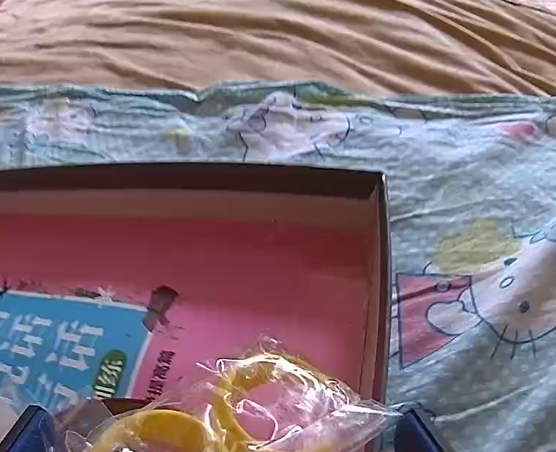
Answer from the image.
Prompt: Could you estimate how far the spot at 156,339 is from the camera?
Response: 19.0 cm

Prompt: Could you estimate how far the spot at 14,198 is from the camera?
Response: 25.8 cm

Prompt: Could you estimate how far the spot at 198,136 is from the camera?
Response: 29.9 cm

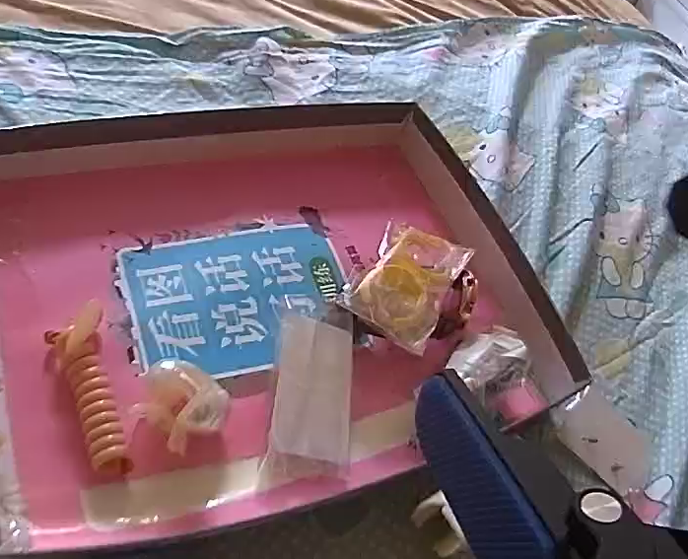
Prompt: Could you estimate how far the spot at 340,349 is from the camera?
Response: 29.9 cm

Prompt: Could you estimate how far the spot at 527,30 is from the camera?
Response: 60.1 cm

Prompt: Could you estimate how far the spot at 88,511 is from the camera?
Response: 22.6 cm

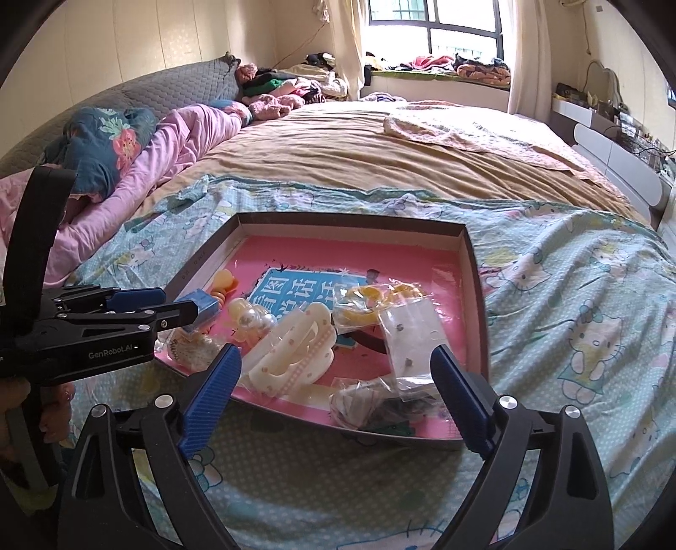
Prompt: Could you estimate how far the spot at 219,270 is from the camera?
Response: 30.5 cm

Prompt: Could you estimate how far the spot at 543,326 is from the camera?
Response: 18.2 cm

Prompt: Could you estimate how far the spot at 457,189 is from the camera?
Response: 40.1 cm

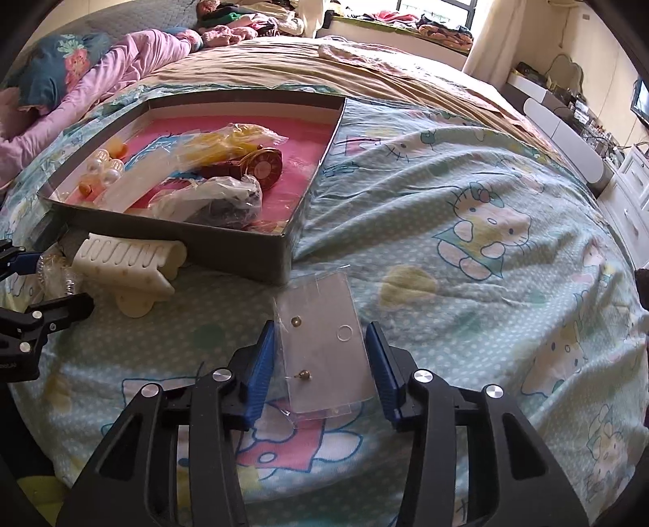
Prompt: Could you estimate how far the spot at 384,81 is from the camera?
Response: 42.7 cm

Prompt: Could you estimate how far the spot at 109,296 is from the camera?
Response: 11.8 cm

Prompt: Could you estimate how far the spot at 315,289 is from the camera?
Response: 12.5 cm

